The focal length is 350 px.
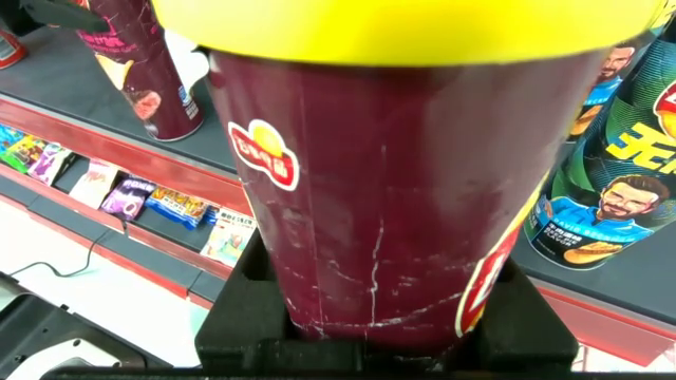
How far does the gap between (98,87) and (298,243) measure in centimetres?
51.9

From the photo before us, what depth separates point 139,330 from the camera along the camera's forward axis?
1164mm

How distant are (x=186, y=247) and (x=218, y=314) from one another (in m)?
0.766

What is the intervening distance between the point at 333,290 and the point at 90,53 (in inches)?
24.15

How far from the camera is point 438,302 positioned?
6.5cm

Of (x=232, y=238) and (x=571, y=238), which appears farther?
(x=232, y=238)

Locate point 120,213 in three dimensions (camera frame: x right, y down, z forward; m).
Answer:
(-0.515, 0.055, 0.833)

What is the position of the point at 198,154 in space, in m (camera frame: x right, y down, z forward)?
(-0.142, -0.038, 0.360)

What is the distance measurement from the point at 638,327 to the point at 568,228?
95 mm

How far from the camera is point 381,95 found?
0.136ft

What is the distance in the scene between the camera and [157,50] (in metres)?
0.301

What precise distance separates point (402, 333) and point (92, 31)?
319 mm

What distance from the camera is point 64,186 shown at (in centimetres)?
90.7

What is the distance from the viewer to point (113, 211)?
839 mm

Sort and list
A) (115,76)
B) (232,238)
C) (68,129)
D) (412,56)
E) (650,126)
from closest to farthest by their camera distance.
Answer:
(412,56)
(650,126)
(115,76)
(68,129)
(232,238)

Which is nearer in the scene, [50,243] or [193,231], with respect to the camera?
[193,231]

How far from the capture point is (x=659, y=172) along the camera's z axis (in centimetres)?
17.1

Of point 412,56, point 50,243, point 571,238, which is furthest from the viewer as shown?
point 50,243

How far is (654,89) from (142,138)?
0.428 metres

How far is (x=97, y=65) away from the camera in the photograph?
1.593 ft

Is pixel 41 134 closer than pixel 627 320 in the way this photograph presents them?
No

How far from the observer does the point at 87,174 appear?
907mm

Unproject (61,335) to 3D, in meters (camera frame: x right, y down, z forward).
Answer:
(-0.320, 0.169, 0.406)
